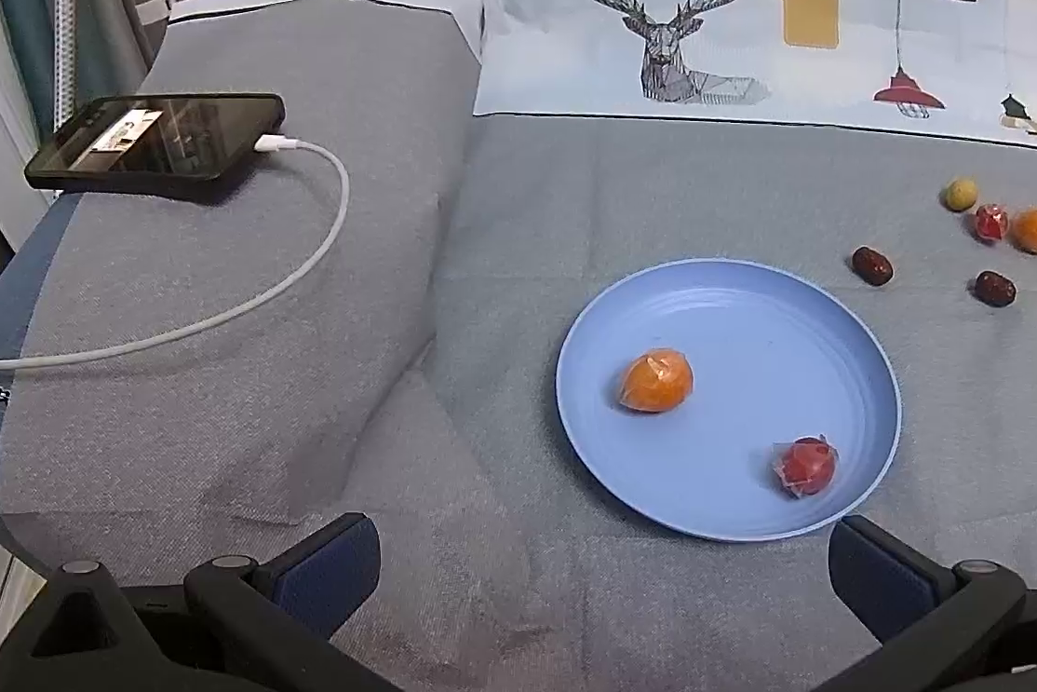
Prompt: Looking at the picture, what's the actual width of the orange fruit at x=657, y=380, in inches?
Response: 1.5 in

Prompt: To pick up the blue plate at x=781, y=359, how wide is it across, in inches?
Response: 7.8 in

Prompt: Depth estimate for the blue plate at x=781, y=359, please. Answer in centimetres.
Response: 41.7 cm

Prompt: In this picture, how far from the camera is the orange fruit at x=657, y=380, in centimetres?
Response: 37.8 cm

